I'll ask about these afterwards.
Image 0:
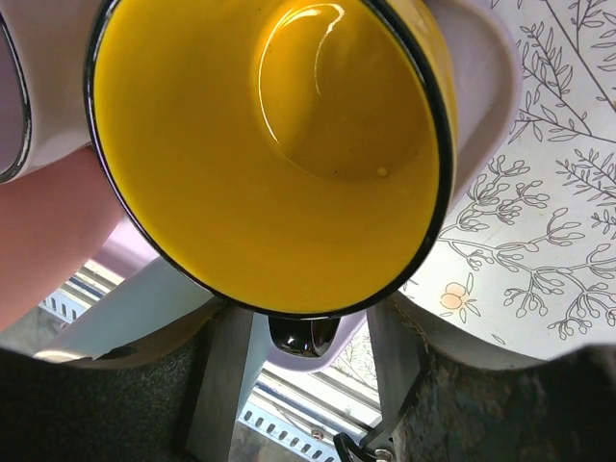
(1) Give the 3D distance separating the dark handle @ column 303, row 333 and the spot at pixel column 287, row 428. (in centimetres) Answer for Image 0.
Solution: 21.9
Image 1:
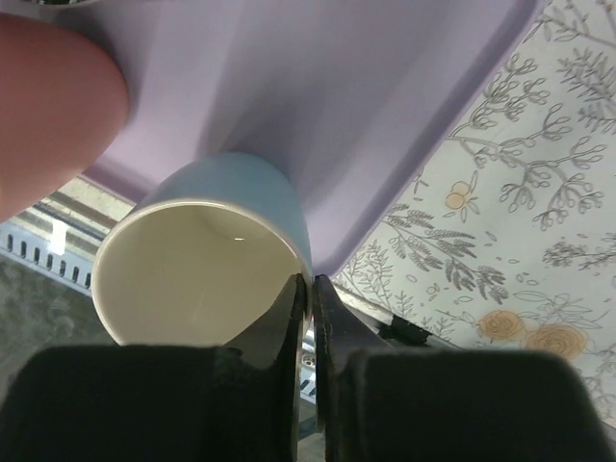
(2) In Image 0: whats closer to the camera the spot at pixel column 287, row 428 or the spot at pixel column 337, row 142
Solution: spot at pixel column 337, row 142
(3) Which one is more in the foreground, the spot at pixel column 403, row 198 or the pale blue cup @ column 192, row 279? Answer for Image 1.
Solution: pale blue cup @ column 192, row 279
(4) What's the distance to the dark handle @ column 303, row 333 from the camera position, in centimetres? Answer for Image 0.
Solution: 13.4
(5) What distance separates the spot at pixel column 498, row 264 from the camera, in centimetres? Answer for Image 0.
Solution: 17.4
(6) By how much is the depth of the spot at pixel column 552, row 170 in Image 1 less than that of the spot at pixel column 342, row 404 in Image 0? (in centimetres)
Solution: 7.1
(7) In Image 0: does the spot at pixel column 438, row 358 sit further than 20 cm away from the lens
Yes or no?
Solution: no
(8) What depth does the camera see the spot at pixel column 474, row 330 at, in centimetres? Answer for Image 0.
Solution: 19.8
